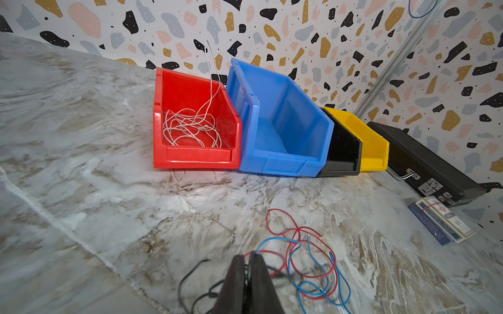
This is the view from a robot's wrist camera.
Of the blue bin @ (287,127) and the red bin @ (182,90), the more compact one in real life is the red bin.
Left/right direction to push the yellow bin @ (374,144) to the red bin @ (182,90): left.
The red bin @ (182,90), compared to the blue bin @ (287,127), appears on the left side in the image.
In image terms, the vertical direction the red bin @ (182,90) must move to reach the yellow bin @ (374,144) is down.
